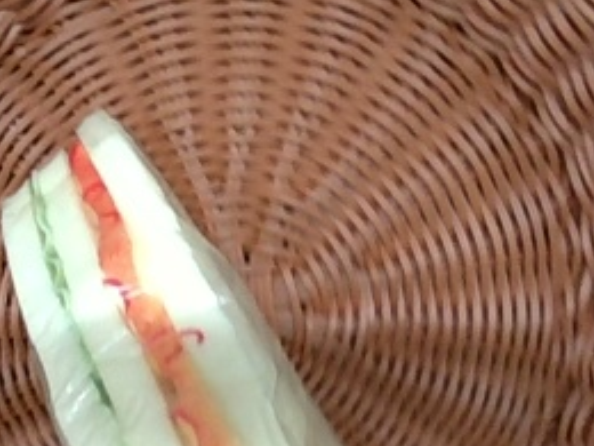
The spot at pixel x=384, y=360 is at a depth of 11 in.
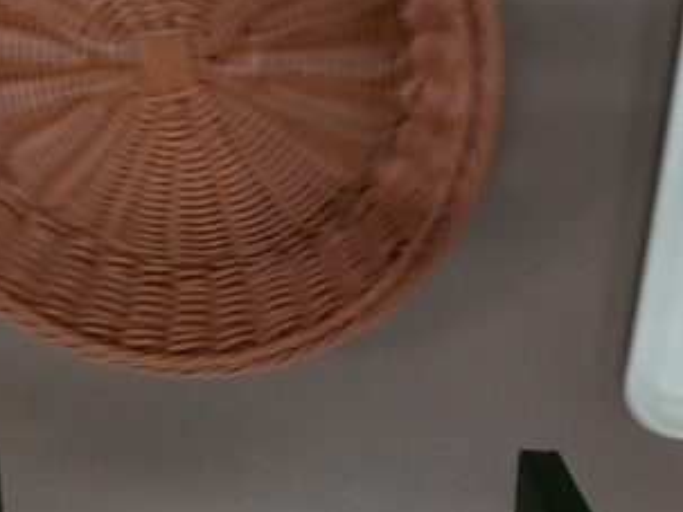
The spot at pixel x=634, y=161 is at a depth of 16 in.
